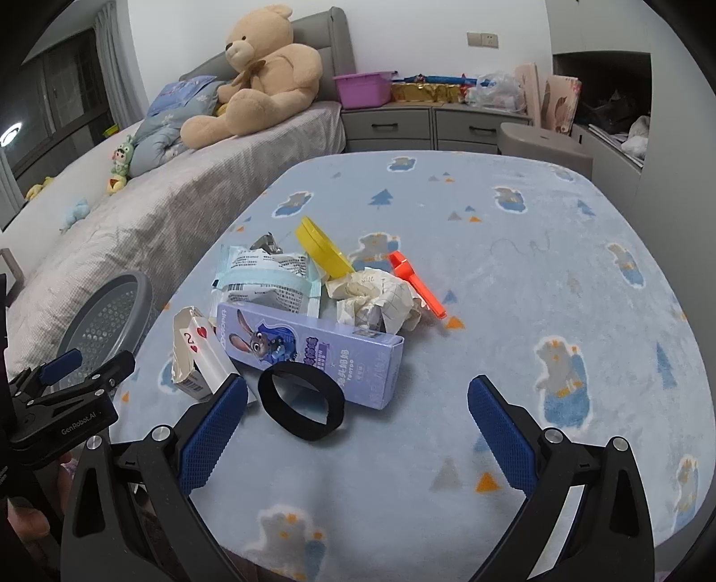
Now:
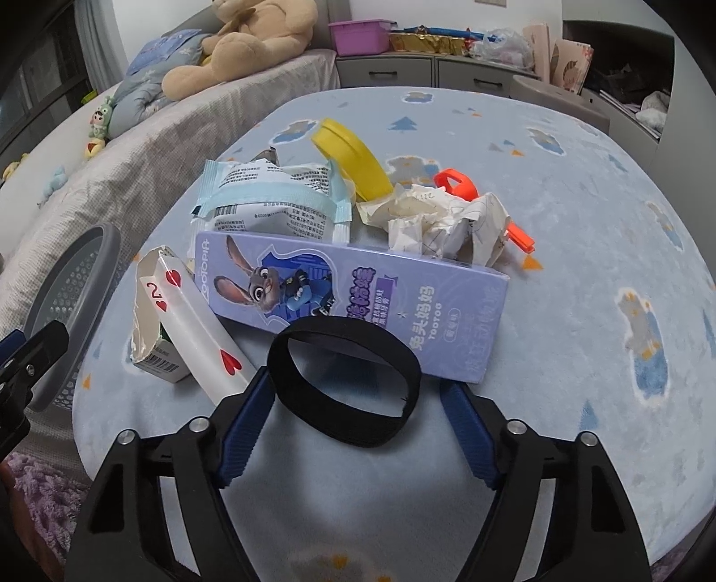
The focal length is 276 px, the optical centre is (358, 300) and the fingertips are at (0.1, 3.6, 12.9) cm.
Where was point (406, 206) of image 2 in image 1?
[355, 287]
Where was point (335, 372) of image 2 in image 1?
[302, 396]
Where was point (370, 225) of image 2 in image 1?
[334, 298]
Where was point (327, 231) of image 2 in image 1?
[304, 304]
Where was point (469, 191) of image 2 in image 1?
[405, 271]
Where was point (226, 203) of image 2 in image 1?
[235, 282]
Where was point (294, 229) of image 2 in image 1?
[280, 303]
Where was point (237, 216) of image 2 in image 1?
[243, 292]
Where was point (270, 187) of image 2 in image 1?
[265, 273]
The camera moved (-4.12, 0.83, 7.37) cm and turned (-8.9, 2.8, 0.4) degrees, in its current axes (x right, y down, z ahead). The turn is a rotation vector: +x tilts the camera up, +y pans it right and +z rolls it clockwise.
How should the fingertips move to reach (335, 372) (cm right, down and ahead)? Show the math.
Match in image 1: (302, 396)
Lens distortion: too large to triangulate
Depth ≈ 12.9 cm
Right of the camera = (x − centre x) × depth / focal length = (335 − 358) × 12.9 / 276 = -1.1 cm
Down from the camera = (y − centre y) × depth / focal length = (372 − 300) × 12.9 / 276 = 3.4 cm
Offset = (right, down, depth) − fingertips = (-1.1, 3.4, 12.9) − (0.1, 3.6, 12.9) = (-1.2, -0.2, 0.0) cm
Would the fingertips close on that exact spot? yes
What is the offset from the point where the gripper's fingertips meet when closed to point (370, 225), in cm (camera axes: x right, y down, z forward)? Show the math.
Match in image 1: (334, 298)
Lens distortion: small
Corrected for the turn = (334, 298) rotated by (8.9, -2.8, -0.4) degrees = (320, 255)
Parallax in x = 320 − 370 = -50 px
Pixels from centre = 320 − 358 = -38 px
Depth = (focal length × move right − pixels from centre × move ahead) / parallax = (276 × (-4.12) − (-38) × 7.37) / (-50) = (-1137.12 − (-280.06)) / (-50) = -857.06 / (-50) = 17.1 cm
Right of the camera = (x − centre x) × depth / focal length = (370 − 358) × 17.1 / 276 = 0.7 cm
Down from the camera = (y − centre y) × depth / focal length = (225 − 300) × 17.1 / 276 = -4.6 cm
Offset = (right, down, depth) − fingertips = (0.7, -4.6, 17.1) − (0.1, 3.6, 12.9) = (0.6, -8.2, 4.2) cm
Would the fingertips close on that exact spot? no
